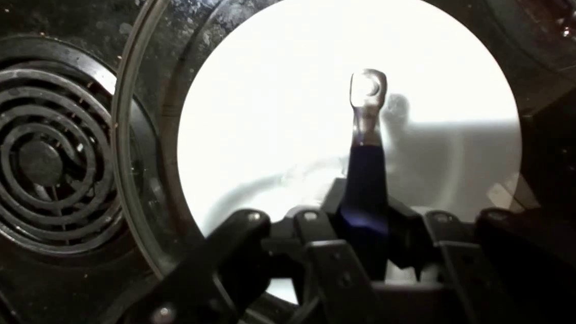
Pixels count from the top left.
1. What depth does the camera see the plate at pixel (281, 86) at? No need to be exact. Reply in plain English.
Looking through the camera, the plate at pixel (281, 86) is about 10 inches away.
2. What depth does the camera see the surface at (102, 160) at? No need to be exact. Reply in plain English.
Looking through the camera, the surface at (102, 160) is about 11 inches away.
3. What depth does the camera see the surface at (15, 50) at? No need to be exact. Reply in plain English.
Looking through the camera, the surface at (15, 50) is about 10 inches away.
